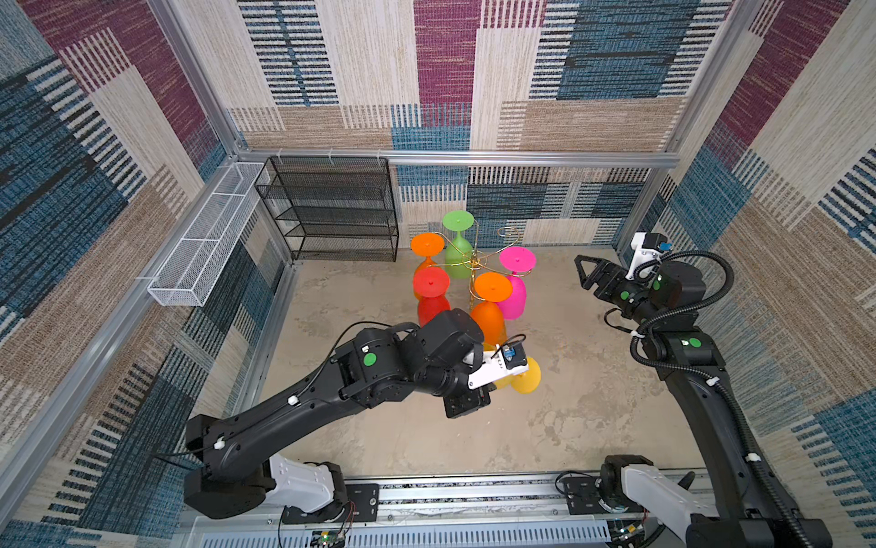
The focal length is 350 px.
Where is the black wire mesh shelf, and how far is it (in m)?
(329, 208), 1.127 m
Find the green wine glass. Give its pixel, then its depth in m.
(458, 265), 0.773 m
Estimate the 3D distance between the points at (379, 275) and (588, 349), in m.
0.704
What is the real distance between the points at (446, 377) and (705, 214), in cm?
82.4
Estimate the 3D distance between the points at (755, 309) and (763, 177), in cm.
27.4
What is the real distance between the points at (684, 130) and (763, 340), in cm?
56.1
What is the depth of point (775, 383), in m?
0.696
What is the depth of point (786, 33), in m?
0.658
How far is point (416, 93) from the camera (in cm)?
85.2
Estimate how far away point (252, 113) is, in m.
0.885
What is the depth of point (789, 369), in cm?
66.4
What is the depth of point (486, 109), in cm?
89.0
